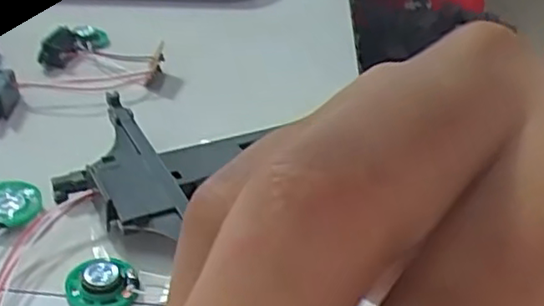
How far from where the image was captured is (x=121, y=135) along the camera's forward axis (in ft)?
1.06

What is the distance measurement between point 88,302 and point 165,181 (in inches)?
2.69

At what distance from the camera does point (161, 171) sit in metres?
0.30

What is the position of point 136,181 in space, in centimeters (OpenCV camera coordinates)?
(-6.0, 1.3, 29.3)

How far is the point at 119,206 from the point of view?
27.7 centimetres

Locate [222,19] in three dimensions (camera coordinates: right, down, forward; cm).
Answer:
(-4.1, -11.1, 55.1)

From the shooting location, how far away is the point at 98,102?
0.37 m

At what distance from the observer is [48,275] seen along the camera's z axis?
26.3cm

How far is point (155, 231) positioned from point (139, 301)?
0.03m

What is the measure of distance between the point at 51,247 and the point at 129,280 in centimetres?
4.1

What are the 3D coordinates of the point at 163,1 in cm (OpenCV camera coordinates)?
(-8.6, -12.1, 52.8)

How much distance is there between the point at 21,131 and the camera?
1.151ft

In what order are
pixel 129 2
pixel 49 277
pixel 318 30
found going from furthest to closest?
pixel 318 30
pixel 129 2
pixel 49 277

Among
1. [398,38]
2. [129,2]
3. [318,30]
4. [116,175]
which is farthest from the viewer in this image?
[398,38]

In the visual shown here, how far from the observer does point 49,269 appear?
0.27 metres

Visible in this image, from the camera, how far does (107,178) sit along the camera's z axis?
0.29 metres

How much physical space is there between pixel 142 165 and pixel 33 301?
8.0cm

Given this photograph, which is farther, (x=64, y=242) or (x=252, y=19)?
(x=252, y=19)

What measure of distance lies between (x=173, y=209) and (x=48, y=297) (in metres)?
0.06

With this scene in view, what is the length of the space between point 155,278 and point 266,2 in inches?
13.05

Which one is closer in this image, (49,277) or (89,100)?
(49,277)

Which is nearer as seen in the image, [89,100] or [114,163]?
[114,163]

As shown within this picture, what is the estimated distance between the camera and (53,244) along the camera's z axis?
0.28 metres
